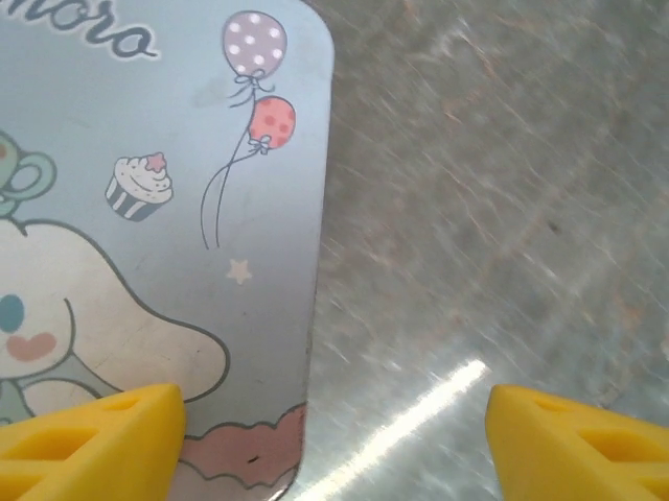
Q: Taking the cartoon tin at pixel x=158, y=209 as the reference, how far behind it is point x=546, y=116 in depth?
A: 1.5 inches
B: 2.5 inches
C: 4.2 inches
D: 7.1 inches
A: C: 4.2 inches
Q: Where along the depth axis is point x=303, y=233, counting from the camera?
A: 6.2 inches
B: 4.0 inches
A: B: 4.0 inches
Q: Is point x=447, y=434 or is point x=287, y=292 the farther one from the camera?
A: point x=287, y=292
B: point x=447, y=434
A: B: point x=447, y=434
